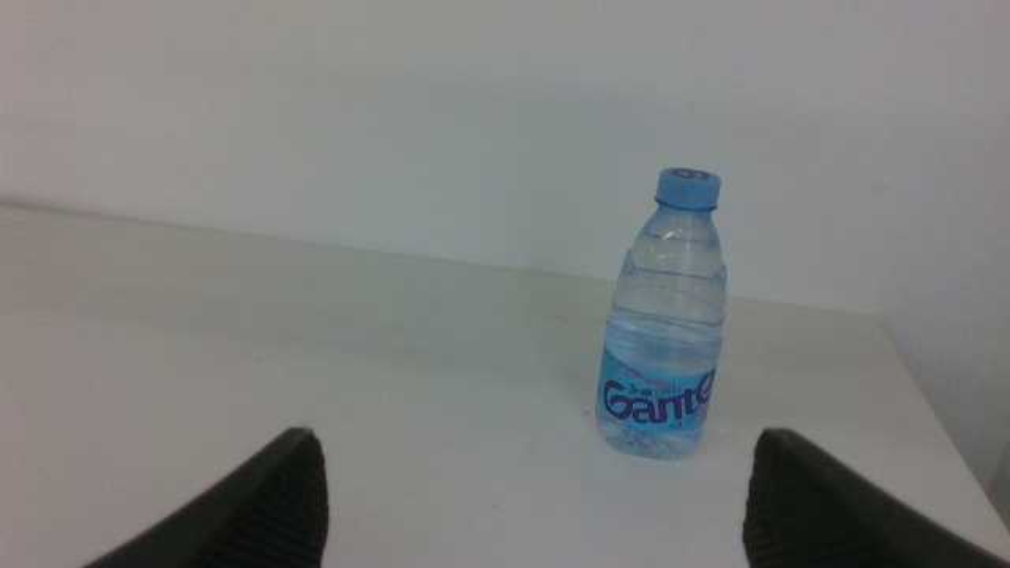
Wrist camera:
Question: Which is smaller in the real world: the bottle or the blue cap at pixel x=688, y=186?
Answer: the blue cap

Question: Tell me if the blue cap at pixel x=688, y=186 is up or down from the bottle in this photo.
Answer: up

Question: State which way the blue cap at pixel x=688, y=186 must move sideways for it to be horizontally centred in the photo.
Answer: left

